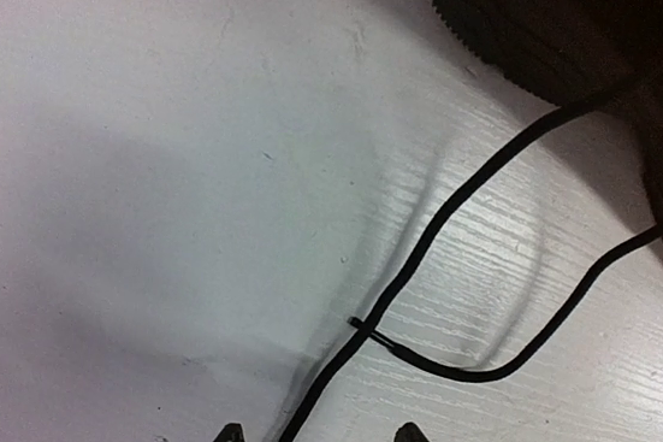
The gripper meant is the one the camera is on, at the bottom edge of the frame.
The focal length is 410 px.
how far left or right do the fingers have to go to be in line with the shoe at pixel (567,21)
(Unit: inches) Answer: Estimate: 2.6 in to the right.
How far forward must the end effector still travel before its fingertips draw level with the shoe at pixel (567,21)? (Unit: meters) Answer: 0.043 m or so.
